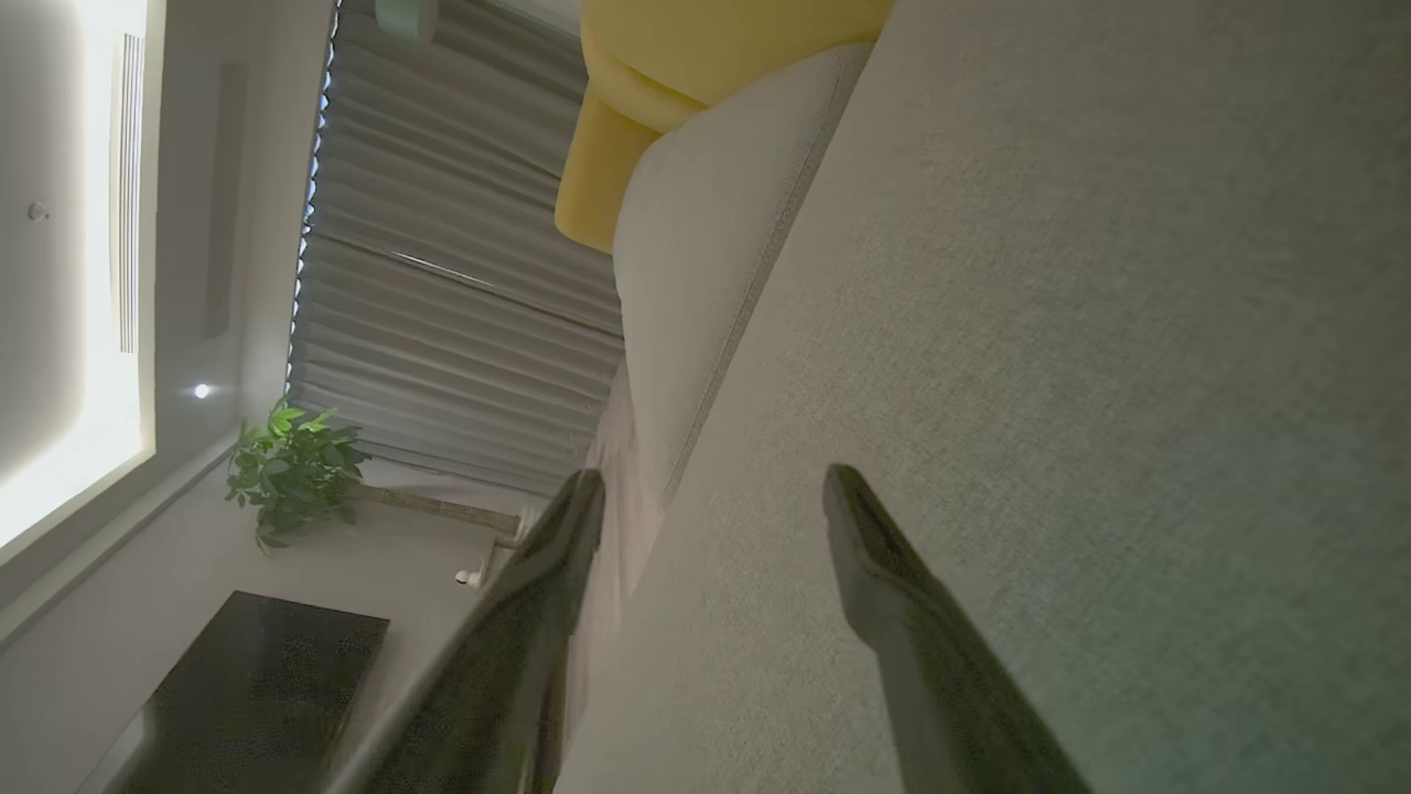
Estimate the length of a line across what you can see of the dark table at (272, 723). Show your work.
Real size ≈ 73.4 cm
Edges: (165, 677), (333, 750)
Size in pixels = √((333 - 165)² + (750 - 677)²) = 183 px
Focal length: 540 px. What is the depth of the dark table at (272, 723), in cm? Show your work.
Distance from the camera = focal length · real size / size in pixels = 540 · 73.4 / 183 = 216.6 cm
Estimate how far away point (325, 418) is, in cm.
323.3
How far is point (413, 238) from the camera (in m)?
3.331
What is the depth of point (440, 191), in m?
3.236
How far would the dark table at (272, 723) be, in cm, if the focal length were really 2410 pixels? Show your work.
Distance from the camera = focal length · real size / size in pixels = 2410 · 73.4 / 183 = 966.6 cm
